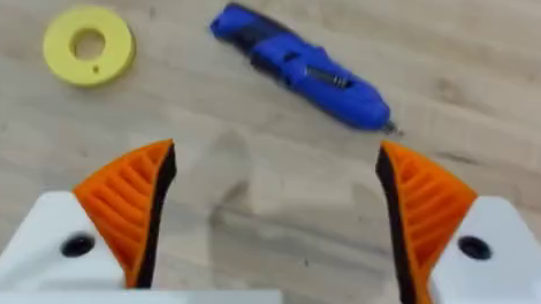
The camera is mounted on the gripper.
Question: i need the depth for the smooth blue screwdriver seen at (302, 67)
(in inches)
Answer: The smooth blue screwdriver seen at (302, 67) has a depth from the camera of 16.5in.

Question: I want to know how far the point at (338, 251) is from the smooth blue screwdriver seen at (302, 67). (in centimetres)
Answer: A straight line from the point at (338, 251) to the smooth blue screwdriver seen at (302, 67) would be 19.0cm long.

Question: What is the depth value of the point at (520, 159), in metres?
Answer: The range from the camera to the point at (520, 159) is 0.464m.

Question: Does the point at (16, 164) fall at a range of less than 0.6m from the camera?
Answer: Yes

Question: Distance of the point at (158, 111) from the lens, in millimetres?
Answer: Looking through the camera, the point at (158, 111) is about 441mm away.

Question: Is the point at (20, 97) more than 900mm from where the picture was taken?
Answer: No

